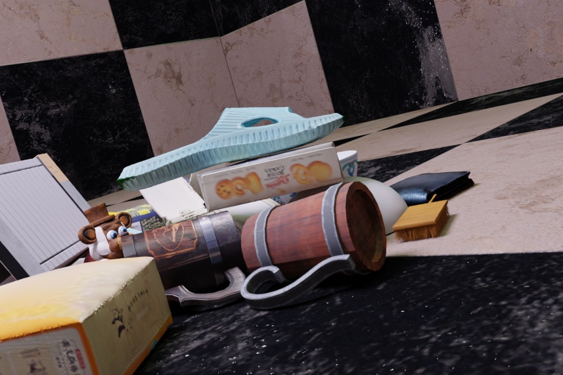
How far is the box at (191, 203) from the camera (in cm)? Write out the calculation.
Opposite edges: (139, 190), (278, 204)
Actual size ~ 17.7 cm
Apparent size = sqrt((278 - 139)**2 + (204 - 190)**2) = 140 px
Focal length ~ 600 px
Distance = focal length * actual size / apparent size = 600 * 17.7 / 140 = 75.9 cm
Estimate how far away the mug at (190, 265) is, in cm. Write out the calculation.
Opposite edges: (121, 255), (242, 255)
Actual size ~ 11.7 cm
Apparent size = 242 - 121 = 121 px
Distance = focal length * actual size / apparent size = 600 * 11.7 / 121 = 58.0 cm
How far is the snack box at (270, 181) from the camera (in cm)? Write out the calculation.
Opposite edges: (201, 193), (339, 161)
Actual size ~ 15.6 cm
Apparent size = sqrt((339 - 201)**2 + (193 - 161)**2) = 142 px
Distance = focal length * actual size / apparent size = 600 * 15.6 / 142 = 65.9 cm
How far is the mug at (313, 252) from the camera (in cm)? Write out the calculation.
Opposite edges: (240, 293), (387, 239)
Actual size ~ 13.8 cm
Apparent size = sqrt((387 - 240)**2 + (293 - 239)**2) = 157 px
Distance = focal length * actual size / apparent size = 600 * 13.8 / 157 = 52.7 cm
